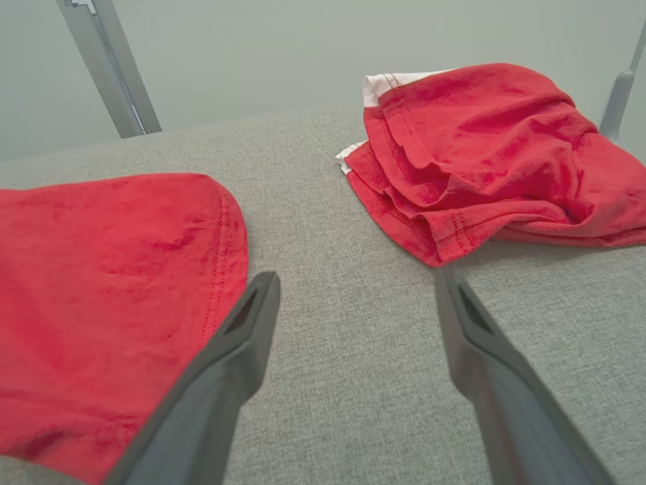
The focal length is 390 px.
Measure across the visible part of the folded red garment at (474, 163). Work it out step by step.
Real span ≈ 18.6 cm
Opposite edges: (346, 177), (621, 148)
Apparent span = √((621 − 346)² + (177 − 148)²) = 277 px
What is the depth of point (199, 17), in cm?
61.0
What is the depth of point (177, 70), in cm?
65.5
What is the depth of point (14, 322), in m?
0.165
